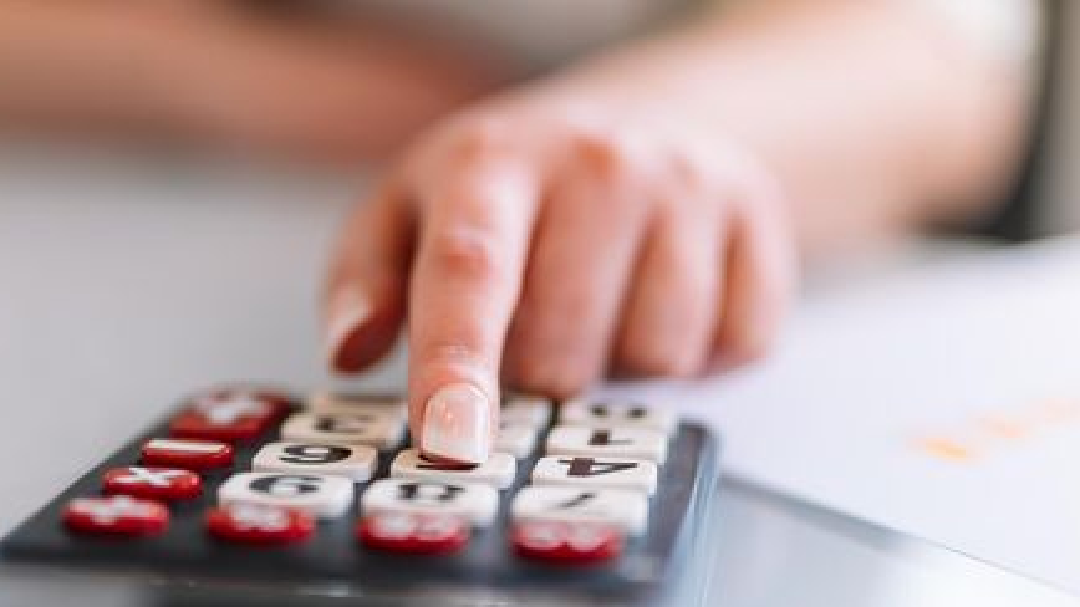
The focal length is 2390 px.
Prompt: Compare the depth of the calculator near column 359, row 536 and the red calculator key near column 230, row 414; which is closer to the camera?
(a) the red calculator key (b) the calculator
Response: (b)

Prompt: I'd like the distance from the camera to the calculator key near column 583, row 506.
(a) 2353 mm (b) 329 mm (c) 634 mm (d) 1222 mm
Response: (b)

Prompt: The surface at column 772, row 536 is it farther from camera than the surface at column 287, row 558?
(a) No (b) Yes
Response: (b)

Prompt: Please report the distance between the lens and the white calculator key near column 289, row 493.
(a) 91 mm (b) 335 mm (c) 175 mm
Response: (b)

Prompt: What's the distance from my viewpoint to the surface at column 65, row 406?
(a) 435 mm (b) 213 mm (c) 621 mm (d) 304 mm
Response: (a)

